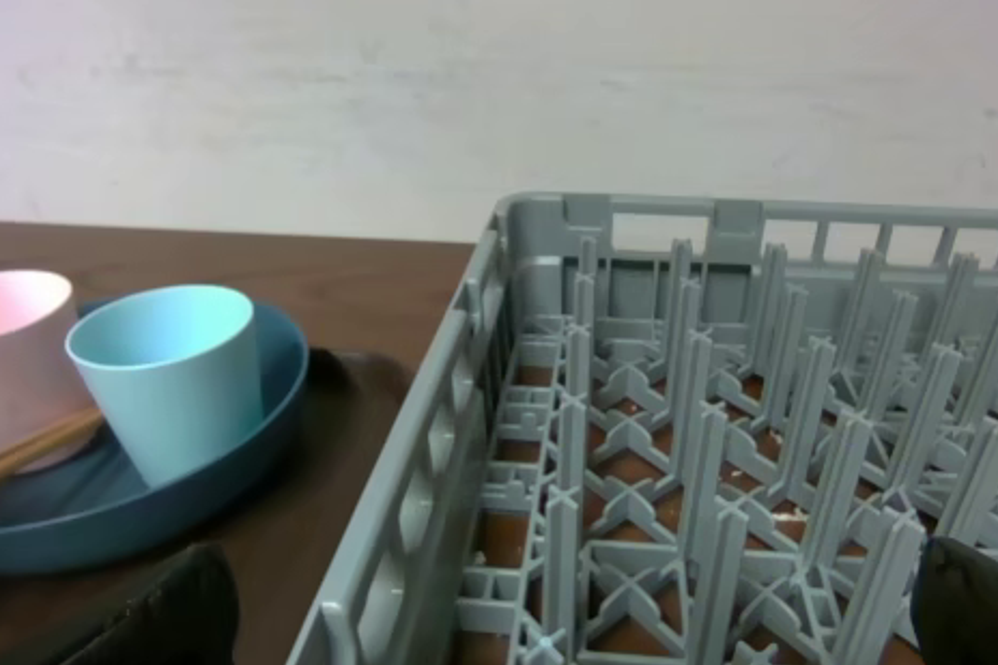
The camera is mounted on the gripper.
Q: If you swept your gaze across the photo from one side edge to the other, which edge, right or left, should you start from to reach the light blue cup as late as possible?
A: right
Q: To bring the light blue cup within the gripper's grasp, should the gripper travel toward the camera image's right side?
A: no
